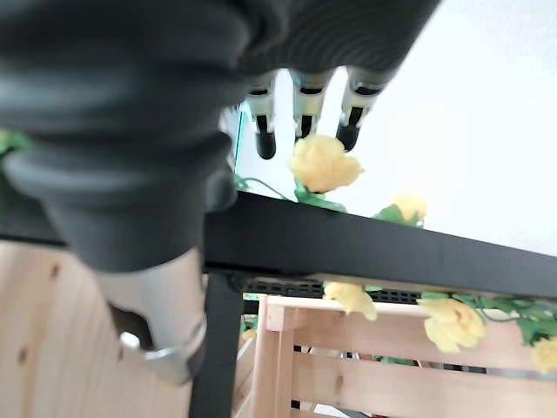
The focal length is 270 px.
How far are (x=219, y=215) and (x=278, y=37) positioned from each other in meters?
0.074

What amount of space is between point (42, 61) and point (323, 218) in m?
0.126

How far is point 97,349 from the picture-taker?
0.098m

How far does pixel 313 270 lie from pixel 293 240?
1.8 centimetres

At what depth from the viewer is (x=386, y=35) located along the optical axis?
7.2cm

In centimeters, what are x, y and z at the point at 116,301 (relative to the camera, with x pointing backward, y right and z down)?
(-6.8, -3.7, 1.9)

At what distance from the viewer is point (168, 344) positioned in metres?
0.076

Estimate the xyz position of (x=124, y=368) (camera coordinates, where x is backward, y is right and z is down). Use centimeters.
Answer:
(-10.2, -5.2, 5.4)

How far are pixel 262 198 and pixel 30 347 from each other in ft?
0.325

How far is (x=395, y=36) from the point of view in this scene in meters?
0.073

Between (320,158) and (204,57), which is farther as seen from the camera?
(320,158)

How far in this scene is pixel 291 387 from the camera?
1.432 feet

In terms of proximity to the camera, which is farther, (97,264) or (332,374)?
(332,374)

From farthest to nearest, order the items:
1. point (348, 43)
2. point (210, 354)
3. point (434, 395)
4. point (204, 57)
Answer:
1. point (434, 395)
2. point (210, 354)
3. point (348, 43)
4. point (204, 57)

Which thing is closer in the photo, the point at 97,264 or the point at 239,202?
the point at 97,264

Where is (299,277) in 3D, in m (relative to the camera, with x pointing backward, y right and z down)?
(-0.138, 0.017, 0.028)

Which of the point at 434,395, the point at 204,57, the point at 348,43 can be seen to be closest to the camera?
the point at 204,57

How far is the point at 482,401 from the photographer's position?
371 mm

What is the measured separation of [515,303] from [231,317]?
0.304m

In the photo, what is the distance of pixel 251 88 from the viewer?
4.97 inches

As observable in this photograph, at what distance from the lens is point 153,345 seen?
76 millimetres

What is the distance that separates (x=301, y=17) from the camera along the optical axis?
62 mm

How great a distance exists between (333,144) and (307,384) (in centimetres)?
40.8
